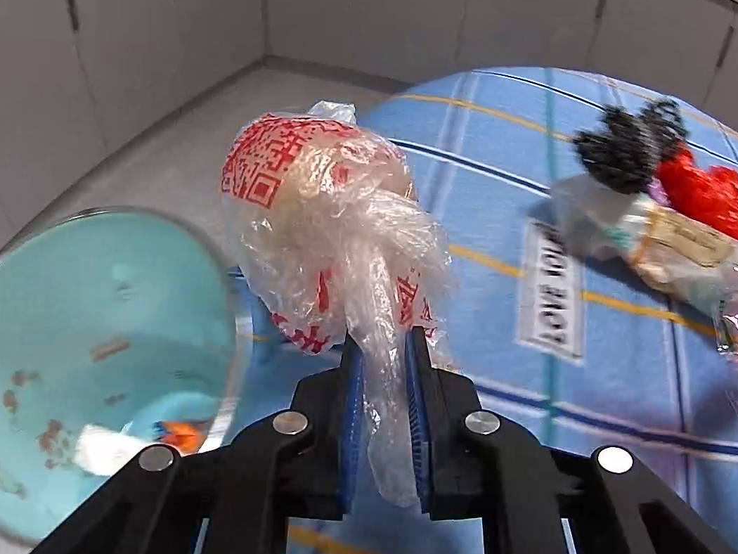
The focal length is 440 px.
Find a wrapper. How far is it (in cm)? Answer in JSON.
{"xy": [340, 252], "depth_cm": 11.2}
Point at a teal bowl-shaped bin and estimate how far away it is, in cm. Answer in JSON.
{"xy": [106, 322], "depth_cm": 30.2}
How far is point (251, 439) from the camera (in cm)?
6.9
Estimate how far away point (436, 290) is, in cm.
12.4
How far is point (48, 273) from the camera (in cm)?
24.7
